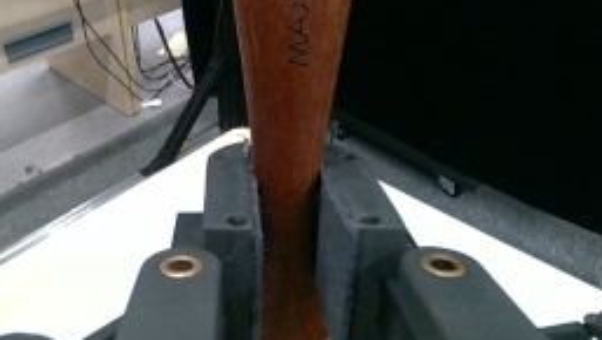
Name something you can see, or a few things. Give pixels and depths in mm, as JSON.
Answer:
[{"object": "reddish-brown handle", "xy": [293, 17], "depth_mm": 78}]

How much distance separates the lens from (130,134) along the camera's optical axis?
1.65 metres

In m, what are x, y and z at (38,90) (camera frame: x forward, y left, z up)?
(1.828, 1.008, 0.307)

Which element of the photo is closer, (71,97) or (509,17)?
(509,17)

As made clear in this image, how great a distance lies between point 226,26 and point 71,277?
3.466 ft

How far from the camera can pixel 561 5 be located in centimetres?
107.2

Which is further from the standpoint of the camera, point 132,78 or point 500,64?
point 132,78

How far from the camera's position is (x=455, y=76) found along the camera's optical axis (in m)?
1.31

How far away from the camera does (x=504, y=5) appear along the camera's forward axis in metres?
1.14

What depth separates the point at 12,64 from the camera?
132.0cm

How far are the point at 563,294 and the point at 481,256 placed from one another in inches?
2.83

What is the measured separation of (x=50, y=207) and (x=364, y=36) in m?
1.00

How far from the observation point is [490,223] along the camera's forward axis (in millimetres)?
1474

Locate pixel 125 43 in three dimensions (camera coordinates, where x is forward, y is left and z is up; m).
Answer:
(1.578, 0.569, 0.411)

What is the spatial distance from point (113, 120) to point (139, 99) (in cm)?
11.8

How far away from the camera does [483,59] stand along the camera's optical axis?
4.061 ft

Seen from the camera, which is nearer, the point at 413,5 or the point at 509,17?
the point at 509,17

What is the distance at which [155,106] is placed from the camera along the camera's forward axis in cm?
179.7
